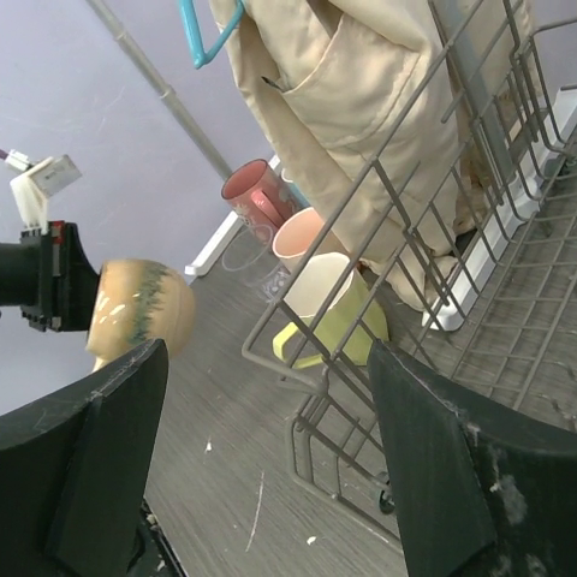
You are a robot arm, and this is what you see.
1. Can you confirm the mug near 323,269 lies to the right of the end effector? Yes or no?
yes
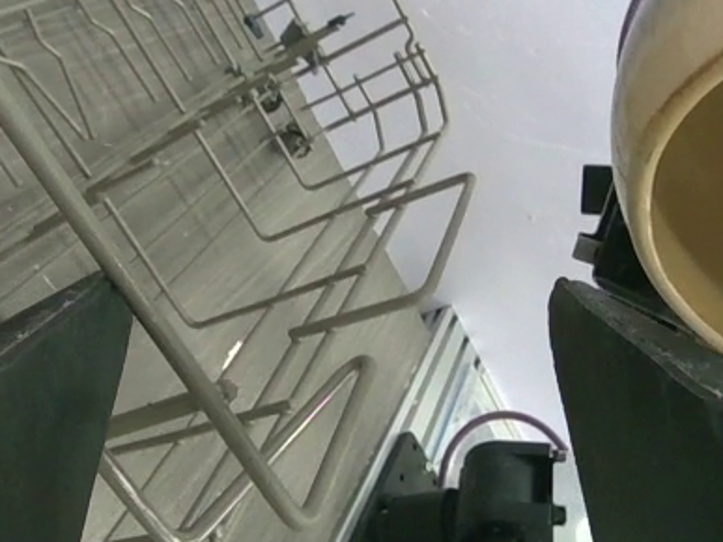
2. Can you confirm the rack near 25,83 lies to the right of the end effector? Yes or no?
no
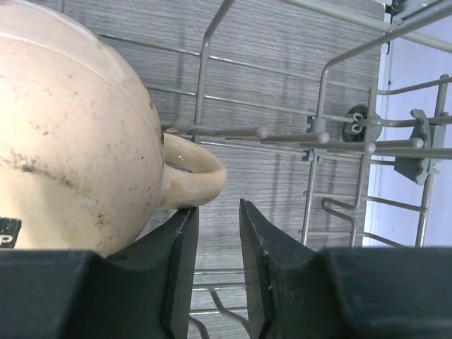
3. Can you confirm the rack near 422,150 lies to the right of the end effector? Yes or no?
yes
